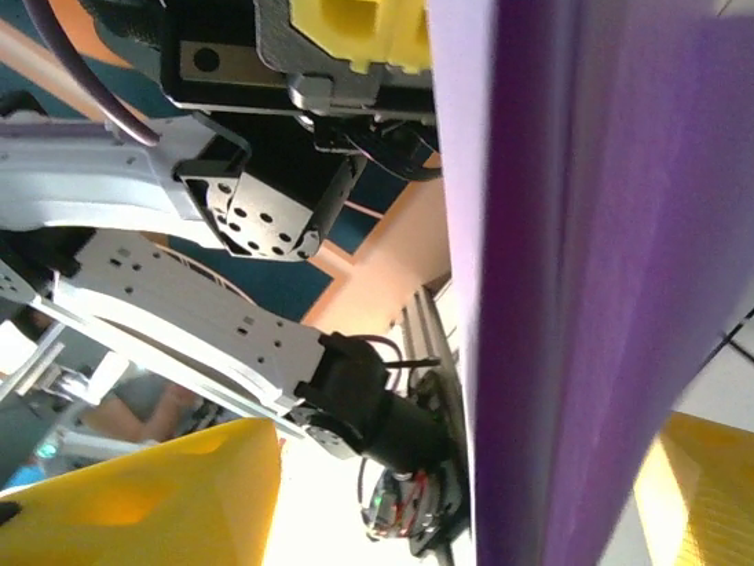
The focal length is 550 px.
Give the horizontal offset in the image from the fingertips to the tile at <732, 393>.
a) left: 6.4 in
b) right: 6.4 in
b
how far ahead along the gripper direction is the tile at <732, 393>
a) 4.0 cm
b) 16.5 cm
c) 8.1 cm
b
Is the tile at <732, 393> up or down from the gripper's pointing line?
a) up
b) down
b
